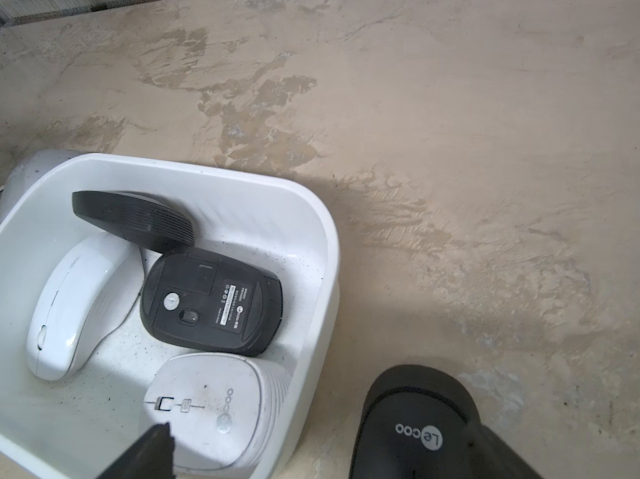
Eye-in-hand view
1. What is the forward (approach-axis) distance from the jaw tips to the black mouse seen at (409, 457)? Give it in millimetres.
The black mouse seen at (409, 457): 37 millimetres.
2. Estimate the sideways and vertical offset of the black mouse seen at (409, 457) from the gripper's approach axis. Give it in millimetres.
The gripper should go 41 millimetres to the right and 57 millimetres down.
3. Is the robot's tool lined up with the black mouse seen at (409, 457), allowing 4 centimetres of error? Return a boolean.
false
